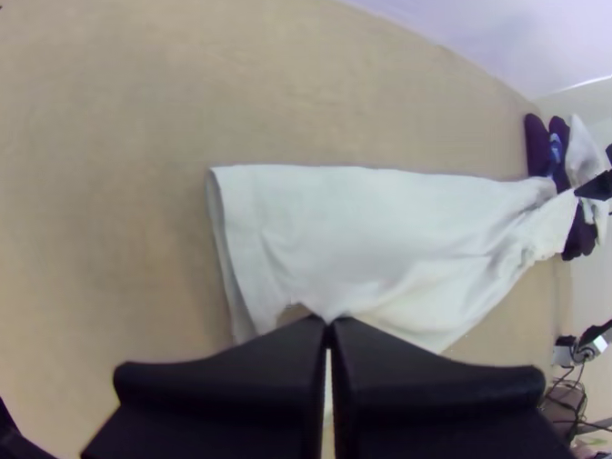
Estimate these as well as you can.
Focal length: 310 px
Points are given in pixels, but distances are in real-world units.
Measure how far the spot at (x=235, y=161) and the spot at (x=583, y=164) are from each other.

Roughly 26.6 inches.

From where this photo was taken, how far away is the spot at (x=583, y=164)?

Roughly 17.9 inches.

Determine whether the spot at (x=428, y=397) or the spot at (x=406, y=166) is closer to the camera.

The spot at (x=428, y=397) is the nearer one.

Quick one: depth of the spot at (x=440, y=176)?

12.6 inches.

